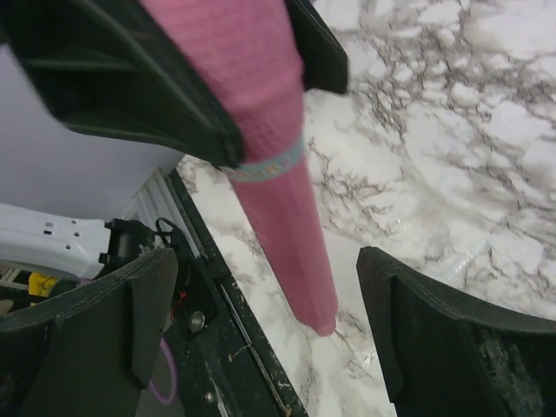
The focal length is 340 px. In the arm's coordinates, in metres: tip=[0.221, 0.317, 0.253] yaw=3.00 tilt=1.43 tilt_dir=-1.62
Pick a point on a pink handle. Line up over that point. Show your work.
Pink handle: pixel (291, 226)
Spot straight below the gripper: (303, 275)
Error right in the picture ≈ 0.013 m (measured parallel to the ground, though from here the point appears left of the landing spot)
Error up in the picture ≈ 0.011 m
Picture right, in the arm's axes = (cos(yaw), sin(yaw)) = (cos(3.00), sin(3.00)) = (-0.990, 0.141)
Picture up, in the arm's axes = (-sin(yaw), cos(yaw)) = (-0.141, -0.990)
Move = error right * picture right + error up * picture up = 0.013 * (-0.990, 0.141) + 0.011 * (-0.141, -0.990) = (-0.014, -0.009) m
New position = tip + move = (0.221, 0.317) + (-0.014, -0.009) = (0.207, 0.308) m
Length of the move = sqrt((-0.014)^2 + (-0.009)^2) = 0.017 m
Lined up already (within 0.02 m)? 0.017 < 0.02, so yes
